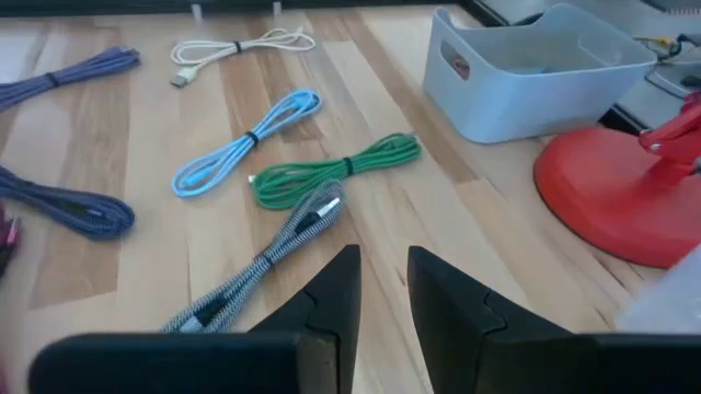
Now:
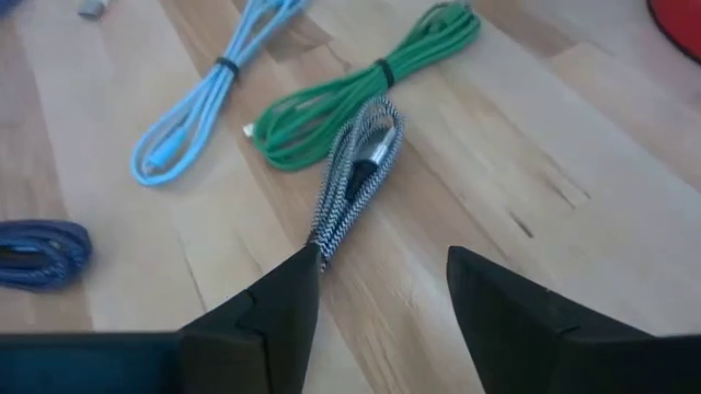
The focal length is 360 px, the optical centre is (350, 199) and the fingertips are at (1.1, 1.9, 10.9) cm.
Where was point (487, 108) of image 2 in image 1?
[407, 205]
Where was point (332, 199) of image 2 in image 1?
[286, 229]
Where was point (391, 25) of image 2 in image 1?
[363, 138]
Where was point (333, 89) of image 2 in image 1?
[312, 167]
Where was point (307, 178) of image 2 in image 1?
[276, 217]
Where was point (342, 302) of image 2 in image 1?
[273, 293]
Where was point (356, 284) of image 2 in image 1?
[285, 284]
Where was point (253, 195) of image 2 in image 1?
[241, 218]
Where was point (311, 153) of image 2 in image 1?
[285, 202]
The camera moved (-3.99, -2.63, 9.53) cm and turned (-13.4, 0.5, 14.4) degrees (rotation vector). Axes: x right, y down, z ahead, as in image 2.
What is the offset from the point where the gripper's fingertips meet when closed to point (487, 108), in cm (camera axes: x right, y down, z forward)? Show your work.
Match in image 1: (407, 205)
Lens distortion: small
Without the rotation = (407, 205) rotated by (13.4, -0.5, -14.4) degrees = (394, 106)
Shift in x = 394 - 487 = -93 px
Pixels from centre = 394 - 350 = 44 px
Depth = (focal length * move right - pixels from centre * move ahead) / shift = (360 * (-3.99) - 44 * 9.53) / (-93) = (-1436.4 - 419.32) / (-93) = -1855.72 / (-93) = 20.0 cm
Right of the camera = (x - centre x) * depth / focal length = (487 - 350) * 20.0 / 360 = 7.6 cm
Down from the camera = (y - centre y) * depth / focal length = (108 - 199) * 20.0 / 360 = -5.1 cm
From the fingertips = (right, down, depth) - fingertips = (7.6, -5.1, 20.0) - (1.1, 1.9, 10.9) = (6.5, -7.0, 9.1) cm
Between the fingers? no
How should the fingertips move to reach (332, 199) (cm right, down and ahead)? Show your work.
Match in image 1: (286, 229)
Lens distortion: small
Without the rotation = (286, 229) rotated by (13.4, -0.5, -14.4) degrees = (282, 161)
Shift in x = 282 - 332 = -50 px
Pixels from centre = 282 - 350 = -68 px
Depth = (focal length * move right - pixels from centre * move ahead) / shift = (360 * (-3.99) - (-68) * 9.53) / (-50) = (-1436.4 - (-648.04)) / (-50) = -788.36 / (-50) = 15.8 cm
Right of the camera = (x - centre x) * depth / focal length = (332 - 350) * 15.8 / 360 = -0.8 cm
Down from the camera = (y - centre y) * depth / focal length = (199 - 199) * 15.8 / 360 = 0.0 cm
From the fingertips = (right, down, depth) - fingertips = (-0.8, 0.0, 15.8) - (1.1, 1.9, 10.9) = (-1.9, -1.9, 4.9) cm
Between the fingers? no
